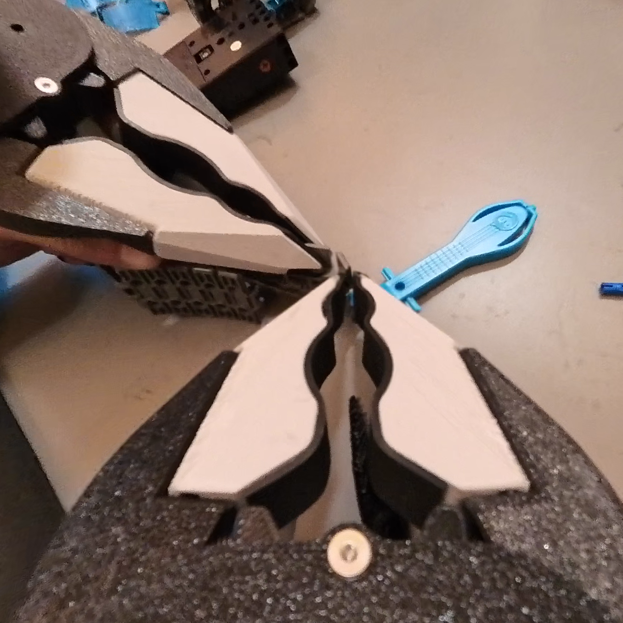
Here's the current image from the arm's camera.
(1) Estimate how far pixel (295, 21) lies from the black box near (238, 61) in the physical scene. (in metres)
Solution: 0.093 metres
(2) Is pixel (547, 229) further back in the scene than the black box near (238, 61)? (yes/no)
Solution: No
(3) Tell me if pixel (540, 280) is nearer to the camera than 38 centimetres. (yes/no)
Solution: Yes
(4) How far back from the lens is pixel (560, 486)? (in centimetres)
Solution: 5.8 centimetres
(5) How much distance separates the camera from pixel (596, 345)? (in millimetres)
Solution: 138 millimetres
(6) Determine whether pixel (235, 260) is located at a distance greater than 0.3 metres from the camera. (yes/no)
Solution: No
